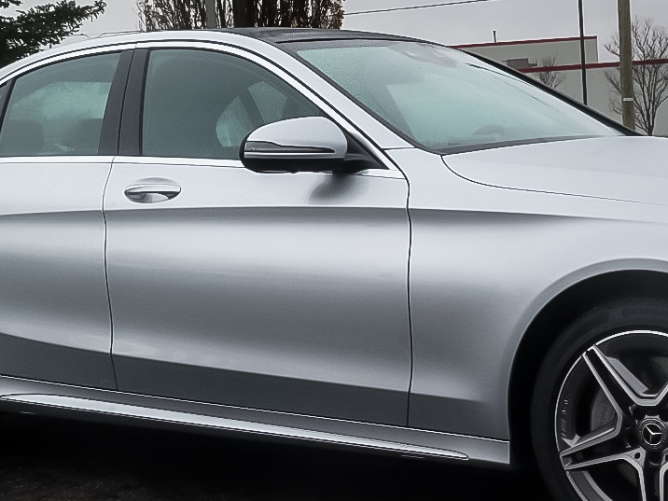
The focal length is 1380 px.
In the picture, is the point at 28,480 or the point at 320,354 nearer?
the point at 320,354

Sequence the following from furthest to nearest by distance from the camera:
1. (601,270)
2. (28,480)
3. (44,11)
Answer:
(44,11)
(28,480)
(601,270)

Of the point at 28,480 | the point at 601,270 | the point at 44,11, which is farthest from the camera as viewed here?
the point at 44,11

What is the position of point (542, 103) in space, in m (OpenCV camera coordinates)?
(0.74, -0.52, 4.83)

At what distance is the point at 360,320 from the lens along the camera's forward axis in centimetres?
391

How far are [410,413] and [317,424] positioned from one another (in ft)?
1.11

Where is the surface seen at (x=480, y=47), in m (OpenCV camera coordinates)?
(7.81, -10.81, 72.82)

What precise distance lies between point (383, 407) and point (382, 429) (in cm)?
7

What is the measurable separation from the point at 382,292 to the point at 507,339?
1.33ft

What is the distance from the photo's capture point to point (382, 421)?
12.9ft

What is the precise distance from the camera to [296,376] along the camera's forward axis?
4070 millimetres

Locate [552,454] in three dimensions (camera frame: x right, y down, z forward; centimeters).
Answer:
(58, 54, 364)

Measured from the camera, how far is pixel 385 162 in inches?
156

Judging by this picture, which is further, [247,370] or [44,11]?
[44,11]

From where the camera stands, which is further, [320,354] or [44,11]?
[44,11]

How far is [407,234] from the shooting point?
3849mm

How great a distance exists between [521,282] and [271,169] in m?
0.83

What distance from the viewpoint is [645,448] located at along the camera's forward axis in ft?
11.5

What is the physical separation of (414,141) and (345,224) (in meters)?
0.33

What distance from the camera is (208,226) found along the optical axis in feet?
14.1

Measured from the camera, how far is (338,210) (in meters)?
4.00

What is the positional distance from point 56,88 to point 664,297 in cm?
251

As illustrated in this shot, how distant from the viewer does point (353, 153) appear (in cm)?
402
